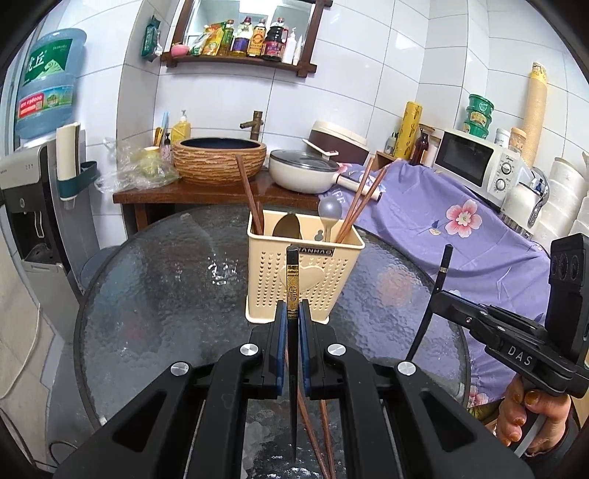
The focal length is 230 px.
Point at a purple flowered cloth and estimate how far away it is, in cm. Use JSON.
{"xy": [460, 228], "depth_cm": 68.2}
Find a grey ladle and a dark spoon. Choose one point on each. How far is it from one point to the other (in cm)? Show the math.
Grey ladle: pixel (330, 210), depth ≈ 31.1 cm
Dark spoon: pixel (287, 226), depth ≈ 31.0 cm
Gap in the image plane ≈ 6.5 cm
Depth gap = 31.1 - 31.0 = 0.1 cm
Total distance = √(gap in the image plane² + depth gap²) = √(6.5² + 0.1²) = 6.5 cm
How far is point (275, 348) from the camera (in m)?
0.081
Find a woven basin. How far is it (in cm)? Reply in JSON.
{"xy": [220, 158], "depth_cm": 68.4}
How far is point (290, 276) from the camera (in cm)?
10.8
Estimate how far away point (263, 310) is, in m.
0.320
